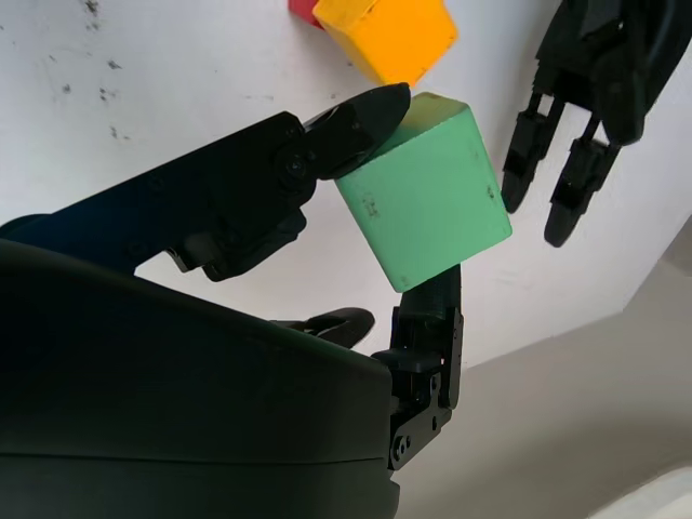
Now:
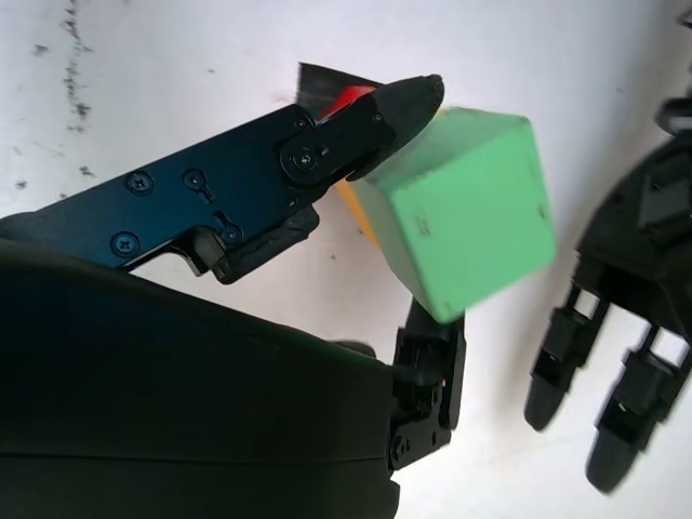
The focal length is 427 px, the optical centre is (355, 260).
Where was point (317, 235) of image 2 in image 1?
[315, 81]
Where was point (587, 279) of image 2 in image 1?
[545, 84]
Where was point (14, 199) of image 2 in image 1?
[63, 103]
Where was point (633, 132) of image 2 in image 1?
out of view
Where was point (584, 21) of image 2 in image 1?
out of view
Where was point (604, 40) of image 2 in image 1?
out of view
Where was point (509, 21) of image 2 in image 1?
out of view
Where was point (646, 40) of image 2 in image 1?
out of view
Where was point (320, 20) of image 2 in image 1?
out of view
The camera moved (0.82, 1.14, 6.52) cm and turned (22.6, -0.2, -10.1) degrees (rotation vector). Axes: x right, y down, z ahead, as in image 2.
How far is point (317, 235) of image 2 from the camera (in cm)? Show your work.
Match in image 1: (315, 81)
Lens distortion: small
With the camera's turn undone = (315, 81) rotated by (-22.6, 0.2, 10.1) degrees = (335, 254)
Parallax in y = 254 - 235 = 19 px
Pixels from centre = 254 - 260 = -6 px
Depth = (focal length · move down - pixels from centre · move ahead) / parallax = (427 · 1.14 - (-6) · 6.52) / 19 = (486.78 - (-39.12)) / 19 = 525.9 / 19 = 27.7 cm
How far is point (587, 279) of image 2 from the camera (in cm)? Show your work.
Match in image 1: (545, 84)
Lens distortion: small
With the camera's turn undone = (545, 84) rotated by (-22.6, 0.2, 10.1) degrees = (547, 294)
Parallax in x = 547 - 587 = -40 px
Pixels from centre = 547 - 355 = 192 px
Depth = (focal length · move right - pixels from centre · move ahead) / parallax = (427 · 0.82 - 192 · 6.52) / (-40) = (350.14 - 1251.84) / (-40) = -901.7 / (-40) = 22.5 cm
